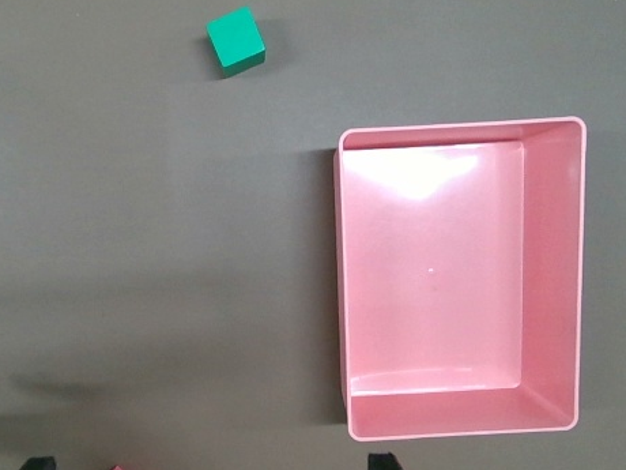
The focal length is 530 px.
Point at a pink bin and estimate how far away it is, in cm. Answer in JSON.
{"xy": [460, 217], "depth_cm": 62.0}
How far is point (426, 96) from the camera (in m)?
0.602
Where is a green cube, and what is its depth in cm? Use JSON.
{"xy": [234, 33], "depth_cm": 56.0}
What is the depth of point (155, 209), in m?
0.626
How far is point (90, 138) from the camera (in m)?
0.616
